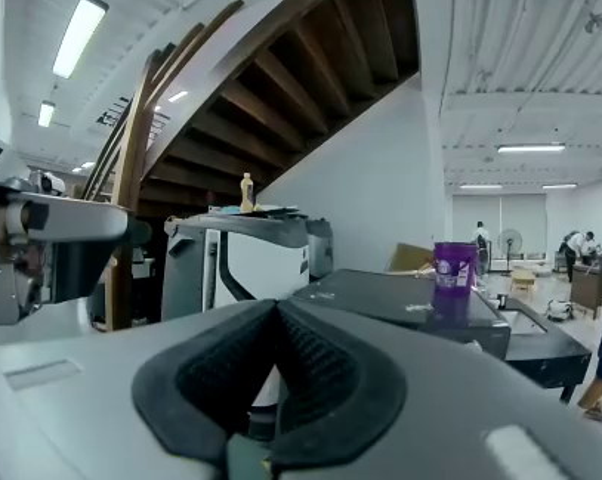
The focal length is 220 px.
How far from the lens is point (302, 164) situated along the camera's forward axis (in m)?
2.126

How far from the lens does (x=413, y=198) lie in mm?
1773

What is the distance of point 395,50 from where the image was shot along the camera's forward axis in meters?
1.400

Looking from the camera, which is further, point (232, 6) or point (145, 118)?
point (145, 118)

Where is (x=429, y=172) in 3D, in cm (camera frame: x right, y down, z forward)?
(109.9, -53.1, 170.9)

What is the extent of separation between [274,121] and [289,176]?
0.709 metres

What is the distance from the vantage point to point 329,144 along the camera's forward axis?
2.005m

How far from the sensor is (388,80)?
5.400 feet

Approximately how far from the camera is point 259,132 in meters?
1.611

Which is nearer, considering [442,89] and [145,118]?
[145,118]

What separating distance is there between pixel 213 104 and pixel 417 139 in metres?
1.685

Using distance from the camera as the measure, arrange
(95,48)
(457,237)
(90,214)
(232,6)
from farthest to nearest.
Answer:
1. (457,237)
2. (95,48)
3. (232,6)
4. (90,214)

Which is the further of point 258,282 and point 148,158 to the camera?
point 148,158

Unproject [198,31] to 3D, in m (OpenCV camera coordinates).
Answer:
(-0.666, -1.351, 0.977)

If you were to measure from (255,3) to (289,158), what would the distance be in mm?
1415

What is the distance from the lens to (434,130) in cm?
189.5

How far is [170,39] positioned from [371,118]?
185.6 cm

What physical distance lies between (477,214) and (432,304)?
21.327 feet

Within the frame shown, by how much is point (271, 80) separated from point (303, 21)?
0.410 metres

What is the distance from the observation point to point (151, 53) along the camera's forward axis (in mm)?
1157

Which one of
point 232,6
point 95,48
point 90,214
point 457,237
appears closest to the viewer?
point 90,214

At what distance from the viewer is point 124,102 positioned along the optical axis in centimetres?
197.5

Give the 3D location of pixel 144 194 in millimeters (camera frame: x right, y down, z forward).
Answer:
(-1219, -313, 1474)
